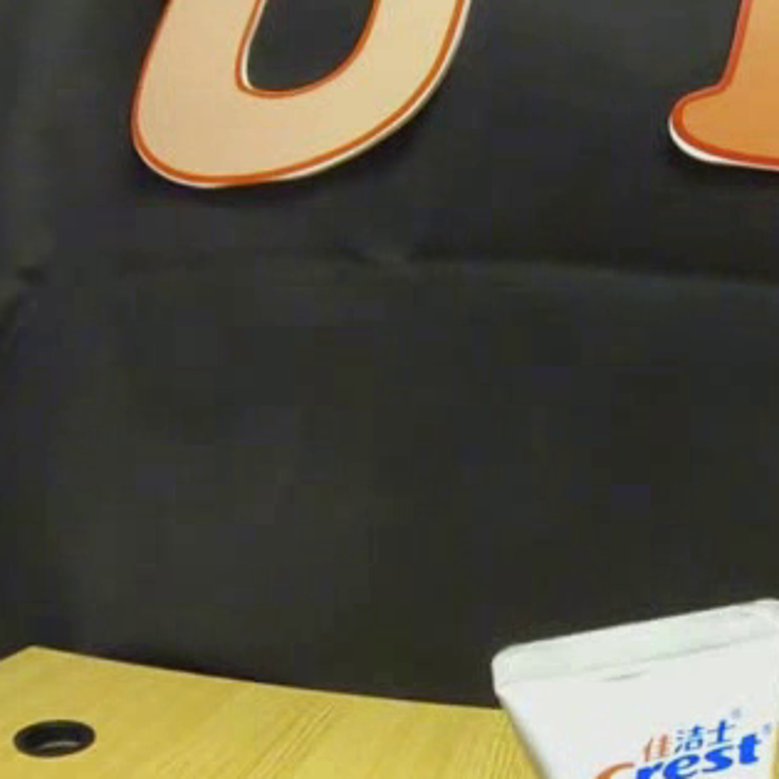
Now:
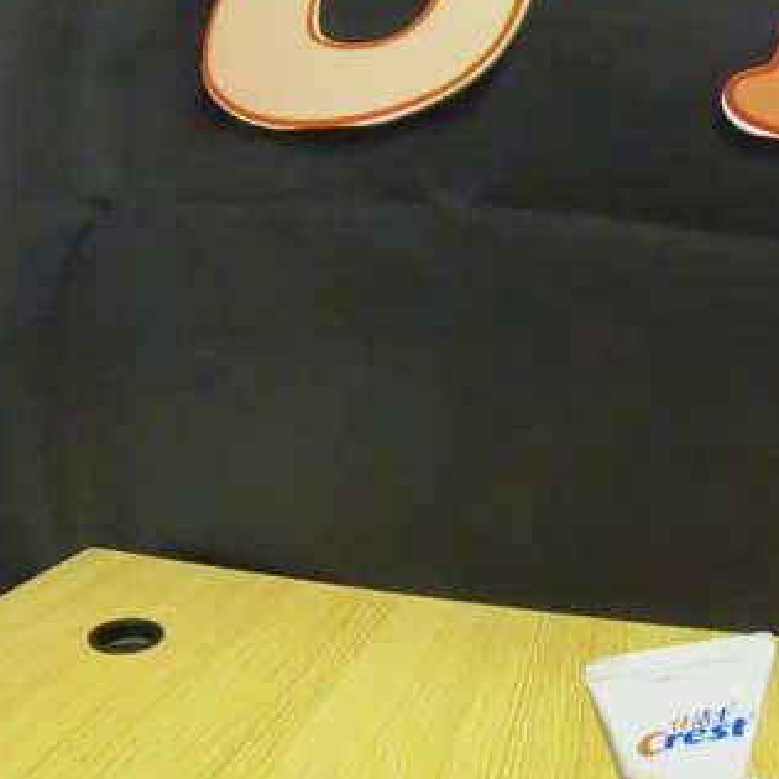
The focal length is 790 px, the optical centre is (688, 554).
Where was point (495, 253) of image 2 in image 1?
[433, 307]
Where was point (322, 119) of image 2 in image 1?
[252, 174]
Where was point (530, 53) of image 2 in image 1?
[464, 89]
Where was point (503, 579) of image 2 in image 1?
[462, 669]
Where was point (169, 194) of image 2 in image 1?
[98, 259]
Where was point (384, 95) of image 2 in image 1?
[315, 143]
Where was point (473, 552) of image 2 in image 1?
[427, 640]
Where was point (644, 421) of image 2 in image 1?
[605, 486]
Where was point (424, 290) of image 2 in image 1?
[358, 352]
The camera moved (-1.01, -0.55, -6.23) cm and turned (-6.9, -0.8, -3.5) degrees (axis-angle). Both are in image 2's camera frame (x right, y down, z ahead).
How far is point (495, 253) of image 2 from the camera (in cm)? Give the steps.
Same point in image 1: (433, 307)
Lens distortion: too large to triangulate
Depth by eye: about 51.4 cm
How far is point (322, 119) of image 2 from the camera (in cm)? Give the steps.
Same point in image 1: (252, 174)
Lens distortion: too large to triangulate
Depth by eye: about 46.2 cm
